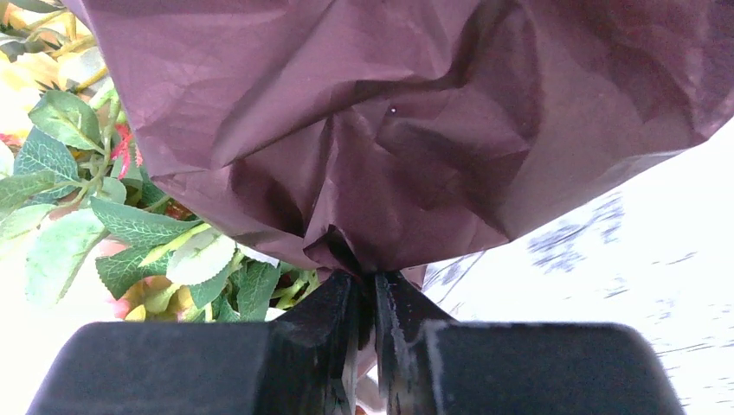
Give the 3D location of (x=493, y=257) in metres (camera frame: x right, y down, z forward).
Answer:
(0.046, 0.017, 0.139)

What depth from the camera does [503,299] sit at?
0.144 meters

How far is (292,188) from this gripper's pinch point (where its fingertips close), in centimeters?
5.2

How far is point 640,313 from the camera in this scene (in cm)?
11.9

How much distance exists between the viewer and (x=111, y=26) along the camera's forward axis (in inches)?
3.75

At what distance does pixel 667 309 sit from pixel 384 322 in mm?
96

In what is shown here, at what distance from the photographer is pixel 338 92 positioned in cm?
8.6

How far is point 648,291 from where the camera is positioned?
11.6cm

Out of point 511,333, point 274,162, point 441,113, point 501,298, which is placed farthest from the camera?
point 501,298

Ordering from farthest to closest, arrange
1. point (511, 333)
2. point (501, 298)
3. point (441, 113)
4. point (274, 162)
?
point (501, 298), point (274, 162), point (441, 113), point (511, 333)

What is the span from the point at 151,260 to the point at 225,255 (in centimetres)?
3.5

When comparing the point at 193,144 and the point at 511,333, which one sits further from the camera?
the point at 193,144

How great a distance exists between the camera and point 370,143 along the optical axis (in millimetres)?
93

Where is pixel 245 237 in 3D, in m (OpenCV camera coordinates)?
(-0.040, 0.008, 0.118)

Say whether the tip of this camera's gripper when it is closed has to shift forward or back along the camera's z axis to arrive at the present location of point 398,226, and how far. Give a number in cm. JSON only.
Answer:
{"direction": "back", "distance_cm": 4.6}

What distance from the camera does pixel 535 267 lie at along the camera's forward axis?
132 millimetres

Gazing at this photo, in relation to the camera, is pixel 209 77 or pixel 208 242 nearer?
pixel 209 77

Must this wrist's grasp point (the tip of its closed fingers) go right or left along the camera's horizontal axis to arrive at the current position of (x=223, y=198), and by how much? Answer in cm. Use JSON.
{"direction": "left", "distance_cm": 4.2}

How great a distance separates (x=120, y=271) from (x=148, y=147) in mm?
88

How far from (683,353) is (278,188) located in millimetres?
136

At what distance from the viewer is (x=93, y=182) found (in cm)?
17.4

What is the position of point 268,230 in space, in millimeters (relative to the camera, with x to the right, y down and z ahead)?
(-31, 6, 113)

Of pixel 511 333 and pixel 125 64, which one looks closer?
pixel 511 333

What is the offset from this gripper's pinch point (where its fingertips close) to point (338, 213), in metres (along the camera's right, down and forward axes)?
(-0.008, -0.018, -0.048)

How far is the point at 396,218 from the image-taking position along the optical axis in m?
0.102

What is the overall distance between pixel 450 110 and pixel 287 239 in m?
0.060
